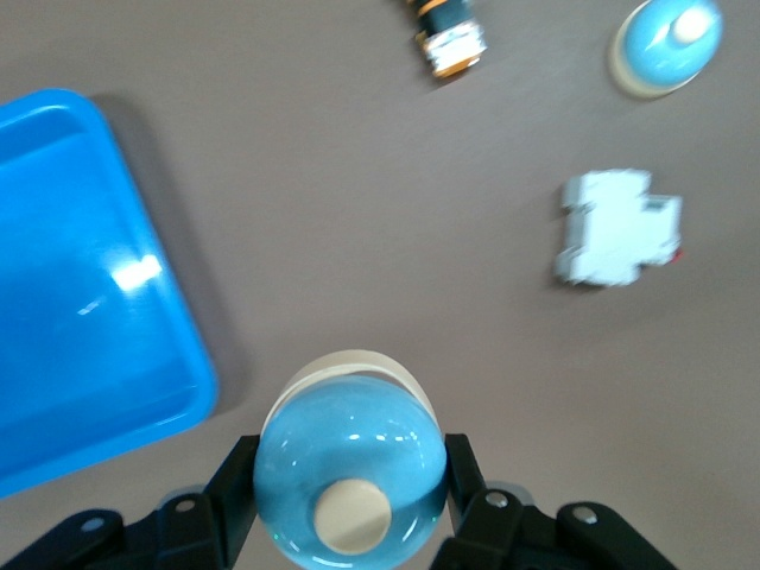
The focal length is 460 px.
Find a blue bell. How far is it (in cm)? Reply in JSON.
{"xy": [352, 481], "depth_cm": 11.4}
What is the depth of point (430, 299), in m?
0.36
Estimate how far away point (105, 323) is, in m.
0.36
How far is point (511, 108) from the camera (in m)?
0.34
